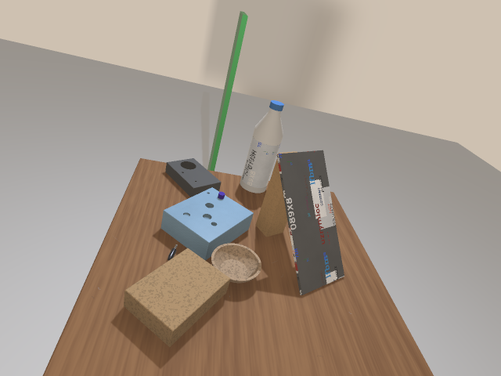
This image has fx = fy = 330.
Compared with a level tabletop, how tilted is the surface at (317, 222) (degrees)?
50 deg
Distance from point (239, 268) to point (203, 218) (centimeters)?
11 centimeters
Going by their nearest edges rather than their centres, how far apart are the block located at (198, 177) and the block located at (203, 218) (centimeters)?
3 centimeters
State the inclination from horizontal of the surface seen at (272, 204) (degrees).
89 deg
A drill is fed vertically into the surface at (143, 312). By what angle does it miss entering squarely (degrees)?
89 deg
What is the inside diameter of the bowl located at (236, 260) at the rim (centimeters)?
8 centimeters
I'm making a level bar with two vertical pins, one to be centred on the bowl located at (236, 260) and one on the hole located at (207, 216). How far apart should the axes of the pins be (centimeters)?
10 centimeters
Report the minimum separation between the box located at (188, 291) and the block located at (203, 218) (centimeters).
3 centimeters
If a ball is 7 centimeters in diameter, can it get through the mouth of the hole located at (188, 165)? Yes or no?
no
